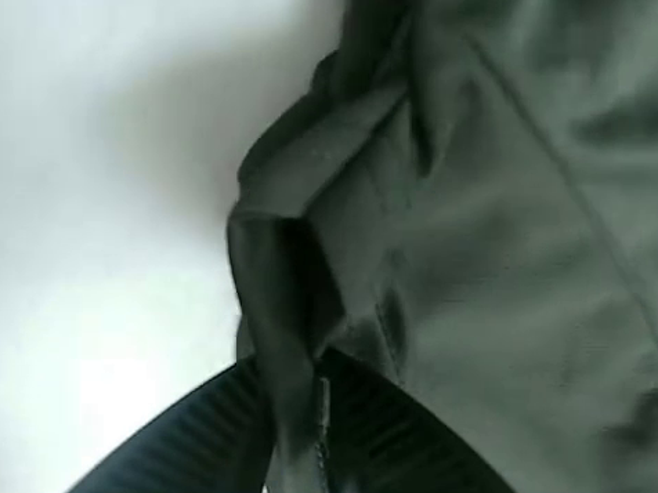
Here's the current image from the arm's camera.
the surface at (454, 202) to the surface at (402, 264) dist ... 1.8 centimetres
the surface at (402, 264) distance from lens ... 14.0 centimetres
depth at the surface at (454, 202) ... 13.8 centimetres
range to the surface at (499, 148) ... 13.3 centimetres
d(the surface at (220, 50), the surface at (357, 326)) ... 6.5 centimetres
the surface at (220, 50) z distance from camera ... 13.0 centimetres
